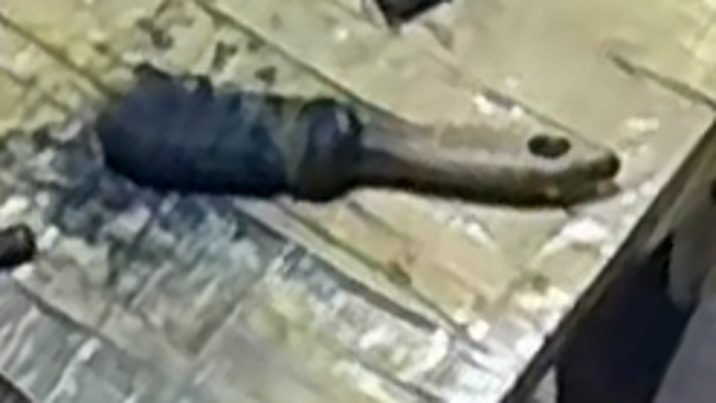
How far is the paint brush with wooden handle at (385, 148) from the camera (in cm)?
57.0
